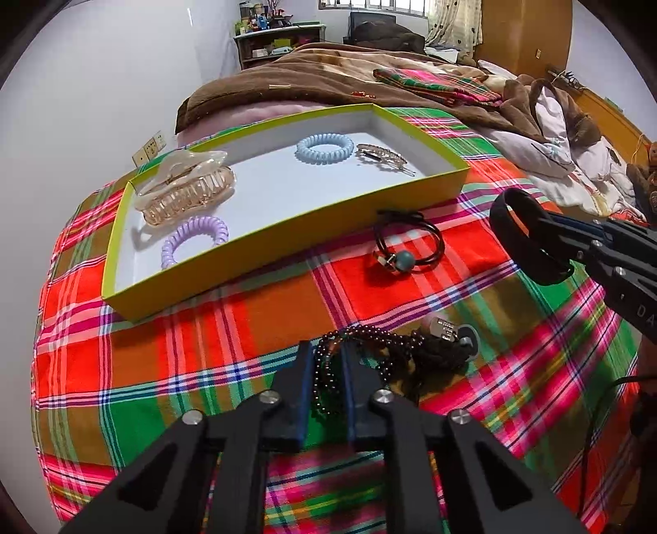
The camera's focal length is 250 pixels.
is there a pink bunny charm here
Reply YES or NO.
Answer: NO
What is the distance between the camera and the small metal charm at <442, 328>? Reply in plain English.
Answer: Measured from the camera, the small metal charm at <442, 328> is 115 mm away.
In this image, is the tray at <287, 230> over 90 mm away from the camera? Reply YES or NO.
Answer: YES
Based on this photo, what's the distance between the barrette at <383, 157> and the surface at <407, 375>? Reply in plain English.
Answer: The distance of the barrette at <383, 157> from the surface at <407, 375> is about 192 mm.
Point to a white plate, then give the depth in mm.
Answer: This image doesn't seem to have a white plate in it.
